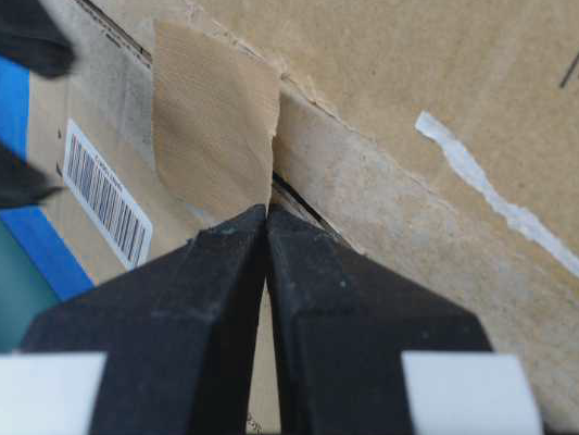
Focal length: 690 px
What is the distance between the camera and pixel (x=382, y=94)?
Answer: Approx. 12.2cm.
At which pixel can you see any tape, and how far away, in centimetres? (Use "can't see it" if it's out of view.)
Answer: (x=211, y=120), 15.6cm
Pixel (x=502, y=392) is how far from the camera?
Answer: Approx. 6.6cm.
